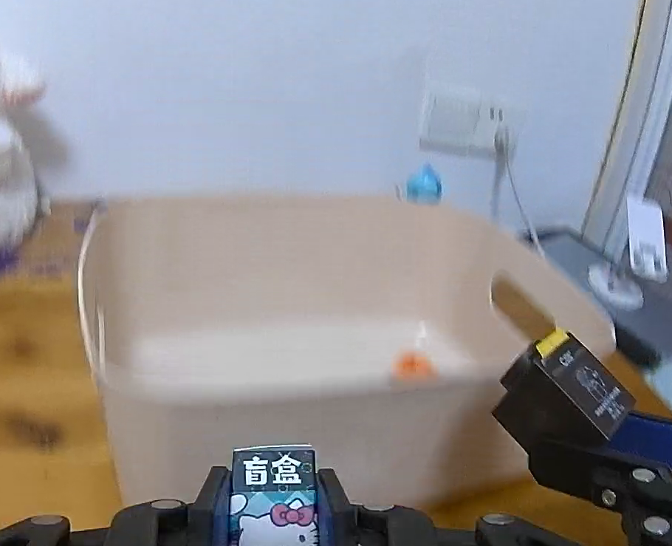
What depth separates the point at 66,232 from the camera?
54.1cm

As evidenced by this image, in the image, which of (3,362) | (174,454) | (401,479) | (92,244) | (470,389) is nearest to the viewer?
(174,454)

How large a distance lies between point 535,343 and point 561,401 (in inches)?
0.90

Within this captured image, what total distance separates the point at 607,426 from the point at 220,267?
0.288 metres

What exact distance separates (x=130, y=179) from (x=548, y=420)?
1.916ft

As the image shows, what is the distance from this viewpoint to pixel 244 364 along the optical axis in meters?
0.386

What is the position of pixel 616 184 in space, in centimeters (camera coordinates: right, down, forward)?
(51.4, -17.5, 91.1)

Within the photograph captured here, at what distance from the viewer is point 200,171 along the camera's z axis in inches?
26.17

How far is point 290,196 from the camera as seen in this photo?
385mm

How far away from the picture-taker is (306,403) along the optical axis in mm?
208

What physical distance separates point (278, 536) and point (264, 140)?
2.019ft

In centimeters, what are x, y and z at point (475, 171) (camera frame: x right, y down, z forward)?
(21.4, -15.7, 81.5)

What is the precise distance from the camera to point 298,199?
0.389 metres

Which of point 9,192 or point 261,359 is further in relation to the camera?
point 9,192

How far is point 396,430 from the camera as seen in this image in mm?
238

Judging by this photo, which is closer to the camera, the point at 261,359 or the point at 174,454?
the point at 174,454

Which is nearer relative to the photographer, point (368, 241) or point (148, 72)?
point (368, 241)

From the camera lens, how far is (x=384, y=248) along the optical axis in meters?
0.430

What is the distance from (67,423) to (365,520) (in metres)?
0.276

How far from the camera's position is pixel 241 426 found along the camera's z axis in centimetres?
20.5

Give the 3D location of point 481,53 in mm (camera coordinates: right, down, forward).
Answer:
(208, -313, 720)

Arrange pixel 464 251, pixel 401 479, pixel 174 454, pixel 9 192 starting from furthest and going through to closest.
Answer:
1. pixel 9 192
2. pixel 464 251
3. pixel 401 479
4. pixel 174 454

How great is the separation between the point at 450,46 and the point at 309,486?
70.2 cm
